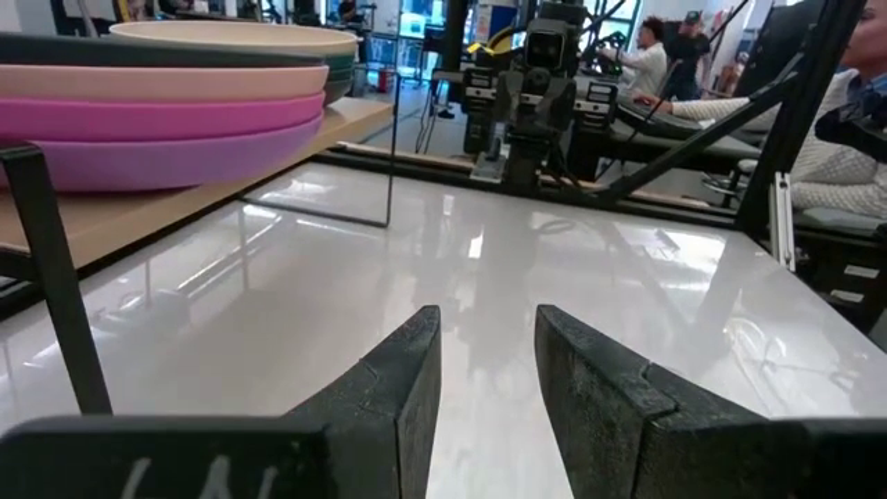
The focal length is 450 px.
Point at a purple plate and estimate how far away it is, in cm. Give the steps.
Location: (241, 153)
Endpoints: (179, 140), (183, 185)
Span in pixels = sqrt((183 - 179)^2 + (185 - 140)^2) = 45 px
Real span: about 2.1 cm
Depth = focal length * real span / span in pixels = 450 * 2.1 / 45 = 21.0 cm
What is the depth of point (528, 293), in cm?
45.7
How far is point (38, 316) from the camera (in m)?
0.353
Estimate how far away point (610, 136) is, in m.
1.028
